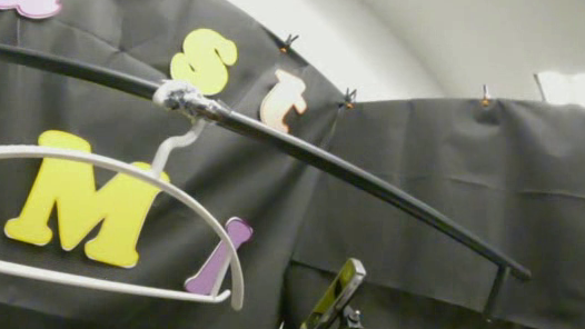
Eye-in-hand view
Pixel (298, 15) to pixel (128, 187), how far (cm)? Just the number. 97.9
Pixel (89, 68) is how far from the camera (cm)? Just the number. 23.4
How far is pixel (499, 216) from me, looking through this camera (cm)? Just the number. 73.7
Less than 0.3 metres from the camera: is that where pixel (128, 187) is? no
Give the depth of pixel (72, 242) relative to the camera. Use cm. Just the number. 61.4
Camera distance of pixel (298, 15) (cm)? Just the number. 126.3
